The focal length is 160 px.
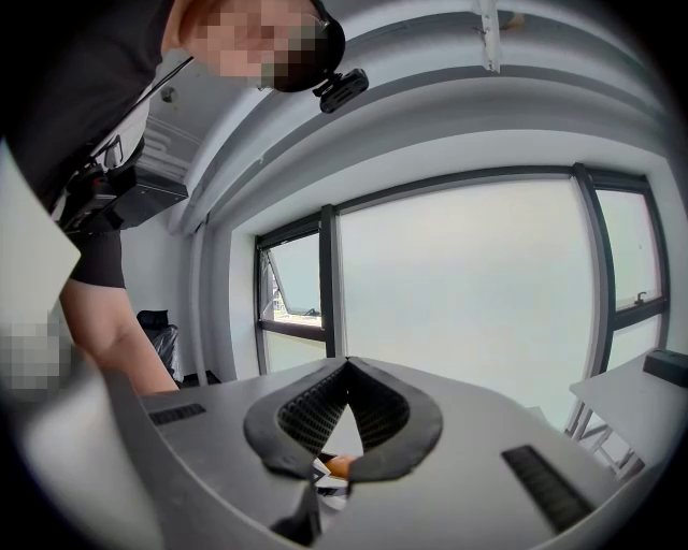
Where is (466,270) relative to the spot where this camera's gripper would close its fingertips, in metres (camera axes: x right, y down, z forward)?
(0.604, -0.076, 0.606)

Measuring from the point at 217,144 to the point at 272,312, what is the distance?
141.5 centimetres

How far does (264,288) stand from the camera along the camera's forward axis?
145.6cm

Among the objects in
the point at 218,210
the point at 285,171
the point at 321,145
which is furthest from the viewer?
the point at 218,210

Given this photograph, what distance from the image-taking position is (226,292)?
1246 millimetres

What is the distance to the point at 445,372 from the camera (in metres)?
0.72

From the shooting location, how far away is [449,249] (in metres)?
0.75

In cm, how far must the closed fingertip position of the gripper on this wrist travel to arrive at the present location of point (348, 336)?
98.0

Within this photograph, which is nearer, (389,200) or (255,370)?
(389,200)

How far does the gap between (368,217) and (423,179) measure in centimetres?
38.9

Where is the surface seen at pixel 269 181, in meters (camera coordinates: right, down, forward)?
(-0.550, -0.663, 0.991)

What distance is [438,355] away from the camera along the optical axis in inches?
29.67

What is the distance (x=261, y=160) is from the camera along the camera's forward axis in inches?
29.82

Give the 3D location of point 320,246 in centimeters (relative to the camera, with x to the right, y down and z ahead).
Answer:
(-17.3, -18.6, 104.8)

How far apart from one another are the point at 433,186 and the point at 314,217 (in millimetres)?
791

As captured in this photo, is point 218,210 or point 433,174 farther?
point 218,210

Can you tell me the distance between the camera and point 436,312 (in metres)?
0.78

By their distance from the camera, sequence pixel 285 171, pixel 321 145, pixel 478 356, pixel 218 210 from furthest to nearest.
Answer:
pixel 218 210
pixel 285 171
pixel 321 145
pixel 478 356

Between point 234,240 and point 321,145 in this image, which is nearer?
point 321,145

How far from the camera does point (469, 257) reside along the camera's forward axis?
2.313 ft

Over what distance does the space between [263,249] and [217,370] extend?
5.129 feet

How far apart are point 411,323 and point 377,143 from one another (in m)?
0.91

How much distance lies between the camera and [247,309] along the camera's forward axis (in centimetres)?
133.5

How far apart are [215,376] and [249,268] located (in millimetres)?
1579

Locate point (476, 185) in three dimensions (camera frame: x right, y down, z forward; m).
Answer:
(0.696, -0.482, 0.671)

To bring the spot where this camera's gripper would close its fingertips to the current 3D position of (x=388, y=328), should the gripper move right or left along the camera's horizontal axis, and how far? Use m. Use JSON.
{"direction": "right", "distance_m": 0.246}

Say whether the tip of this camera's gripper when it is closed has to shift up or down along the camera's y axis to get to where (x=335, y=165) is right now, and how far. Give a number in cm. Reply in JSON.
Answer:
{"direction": "up", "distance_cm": 58.8}
